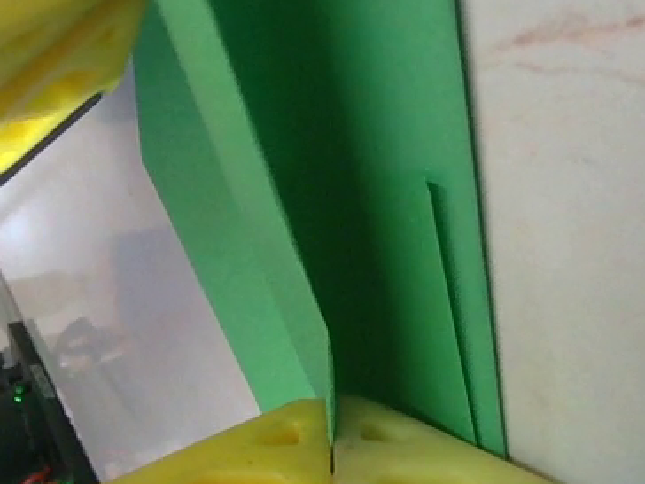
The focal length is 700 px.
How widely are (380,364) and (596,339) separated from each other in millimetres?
34

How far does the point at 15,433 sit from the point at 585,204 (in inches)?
16.48

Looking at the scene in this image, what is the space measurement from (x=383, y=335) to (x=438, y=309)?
0.012 m

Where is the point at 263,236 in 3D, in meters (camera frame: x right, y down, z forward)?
(-0.007, -0.001, 0.082)

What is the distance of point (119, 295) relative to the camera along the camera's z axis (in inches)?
8.80

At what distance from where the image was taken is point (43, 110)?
0.103 metres

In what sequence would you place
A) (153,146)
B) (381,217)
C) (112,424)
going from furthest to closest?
(112,424) → (153,146) → (381,217)

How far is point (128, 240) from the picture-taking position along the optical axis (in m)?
0.201

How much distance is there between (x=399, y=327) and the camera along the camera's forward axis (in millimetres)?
87

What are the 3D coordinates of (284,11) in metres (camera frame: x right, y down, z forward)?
(-0.004, -0.026, 0.078)

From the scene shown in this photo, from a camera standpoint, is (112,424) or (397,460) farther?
(112,424)

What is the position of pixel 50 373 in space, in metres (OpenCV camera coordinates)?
(-0.164, 0.079, 0.426)

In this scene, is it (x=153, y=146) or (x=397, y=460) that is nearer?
(x=397, y=460)

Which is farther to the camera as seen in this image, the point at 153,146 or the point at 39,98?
the point at 153,146

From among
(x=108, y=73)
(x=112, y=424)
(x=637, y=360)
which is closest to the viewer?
(x=637, y=360)

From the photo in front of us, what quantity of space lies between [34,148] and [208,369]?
6.7 centimetres

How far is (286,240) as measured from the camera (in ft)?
0.255

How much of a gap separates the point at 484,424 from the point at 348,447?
0.051 feet

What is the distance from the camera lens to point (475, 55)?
69mm

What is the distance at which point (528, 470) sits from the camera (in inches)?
3.01

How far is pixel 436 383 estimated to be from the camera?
84 millimetres

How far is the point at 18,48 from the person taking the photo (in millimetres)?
76

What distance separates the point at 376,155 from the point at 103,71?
0.048 m
